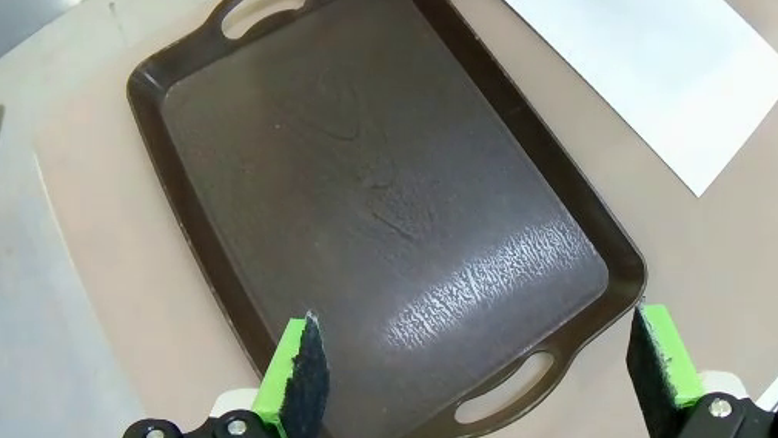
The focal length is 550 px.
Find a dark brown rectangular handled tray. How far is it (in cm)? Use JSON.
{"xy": [358, 170], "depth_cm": 44.0}
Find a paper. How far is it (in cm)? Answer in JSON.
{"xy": [655, 40], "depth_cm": 52.8}
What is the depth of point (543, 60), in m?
0.501
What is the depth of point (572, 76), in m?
0.500
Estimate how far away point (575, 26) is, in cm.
51.9
